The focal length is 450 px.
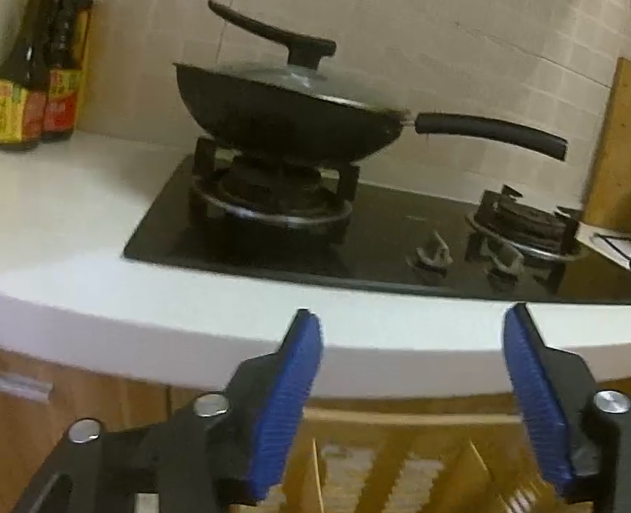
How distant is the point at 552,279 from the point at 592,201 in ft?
1.915

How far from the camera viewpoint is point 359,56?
79.3cm

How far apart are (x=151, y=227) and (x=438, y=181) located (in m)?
0.661

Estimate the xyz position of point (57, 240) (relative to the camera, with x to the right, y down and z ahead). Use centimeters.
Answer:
(-23.8, -0.7, 35.8)

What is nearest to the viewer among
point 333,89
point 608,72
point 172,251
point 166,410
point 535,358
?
point 535,358

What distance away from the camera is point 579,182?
96.8cm

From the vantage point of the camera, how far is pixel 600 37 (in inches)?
32.15

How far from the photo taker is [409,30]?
0.780m

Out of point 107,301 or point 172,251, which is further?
point 172,251

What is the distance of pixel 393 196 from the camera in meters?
0.764

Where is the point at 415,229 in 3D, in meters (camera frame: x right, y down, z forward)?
(0.139, -0.037, 0.608)

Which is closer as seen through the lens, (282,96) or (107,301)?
(107,301)

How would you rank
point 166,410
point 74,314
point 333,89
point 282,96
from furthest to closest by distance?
point 333,89
point 282,96
point 166,410
point 74,314

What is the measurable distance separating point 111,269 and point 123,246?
50 mm

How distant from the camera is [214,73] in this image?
0.422 metres

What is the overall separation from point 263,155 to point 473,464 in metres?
0.397

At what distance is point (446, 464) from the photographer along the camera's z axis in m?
0.217

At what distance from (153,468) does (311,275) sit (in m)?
0.330

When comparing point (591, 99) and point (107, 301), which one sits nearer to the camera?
point (107, 301)

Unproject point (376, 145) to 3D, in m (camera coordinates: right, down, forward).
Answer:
(0.070, -0.131, 0.512)

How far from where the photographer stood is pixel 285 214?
0.520 metres

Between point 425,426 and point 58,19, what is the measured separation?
2.415ft

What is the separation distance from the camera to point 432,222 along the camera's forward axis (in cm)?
65.1
